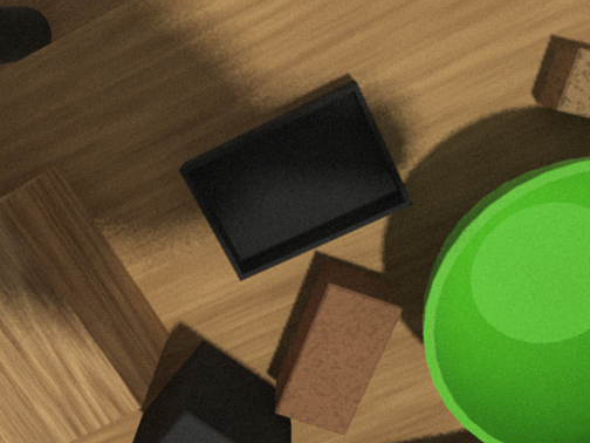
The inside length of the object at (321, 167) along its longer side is 2.4 inches.
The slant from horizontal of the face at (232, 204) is 0°.
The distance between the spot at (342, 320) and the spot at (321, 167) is 2.0 inches.
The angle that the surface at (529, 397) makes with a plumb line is 32°.
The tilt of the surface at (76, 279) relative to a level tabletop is 90°.
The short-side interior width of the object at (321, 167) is 1.6 inches.
